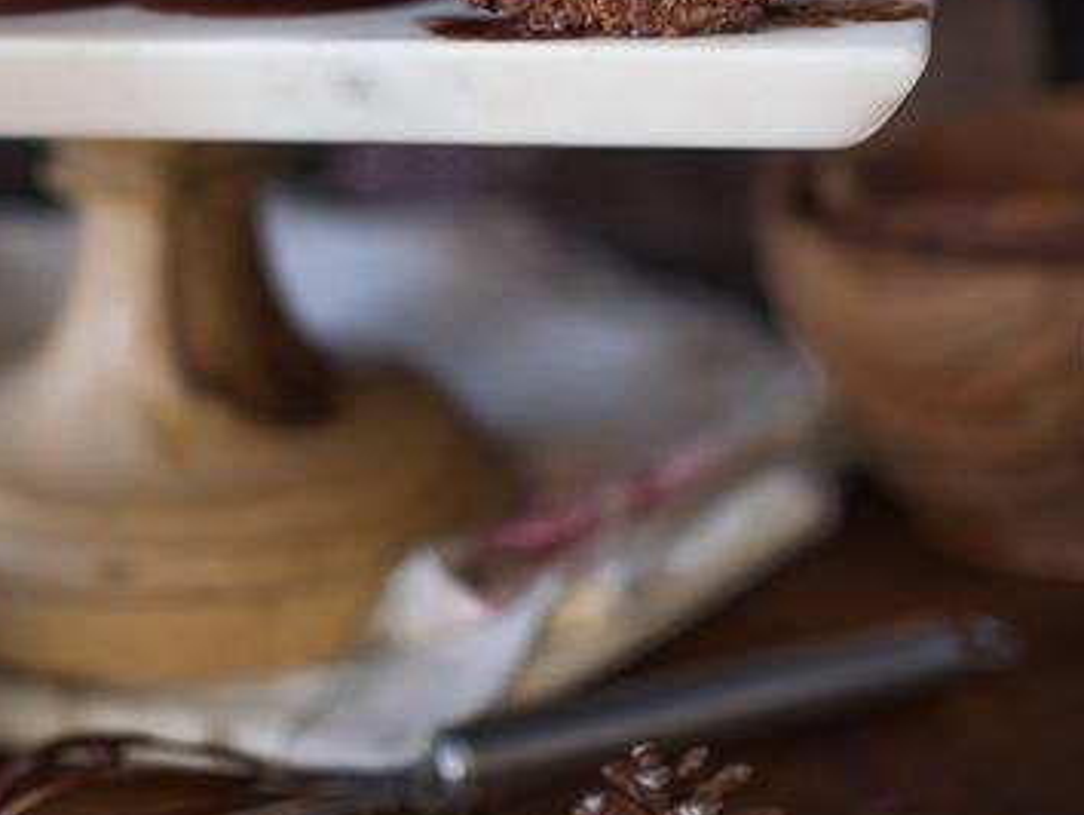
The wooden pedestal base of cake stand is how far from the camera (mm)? 636 millimeters
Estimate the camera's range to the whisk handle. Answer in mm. 594 millimeters
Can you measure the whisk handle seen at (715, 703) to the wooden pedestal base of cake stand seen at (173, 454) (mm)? 104 millimeters
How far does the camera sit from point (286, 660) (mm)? 626 millimeters
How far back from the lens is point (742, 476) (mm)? 683 millimeters
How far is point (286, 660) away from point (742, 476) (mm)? 101 millimeters
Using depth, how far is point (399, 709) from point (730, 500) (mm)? 90 millimeters
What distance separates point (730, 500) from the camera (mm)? 671 millimeters
